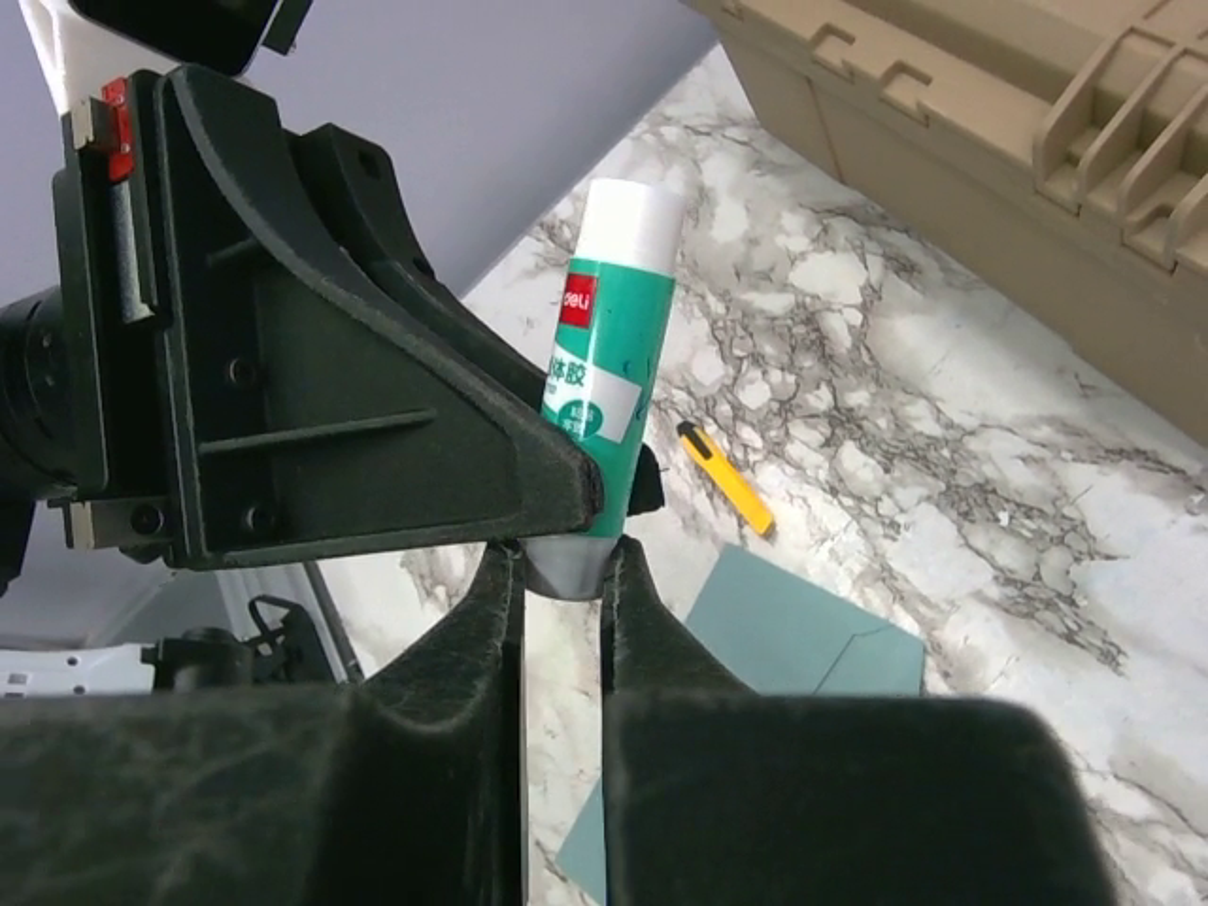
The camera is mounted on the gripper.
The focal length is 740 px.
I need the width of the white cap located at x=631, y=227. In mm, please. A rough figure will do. 17 mm
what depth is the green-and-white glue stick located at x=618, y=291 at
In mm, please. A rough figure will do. 124 mm
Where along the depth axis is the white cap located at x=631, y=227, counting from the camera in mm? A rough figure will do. 123 mm
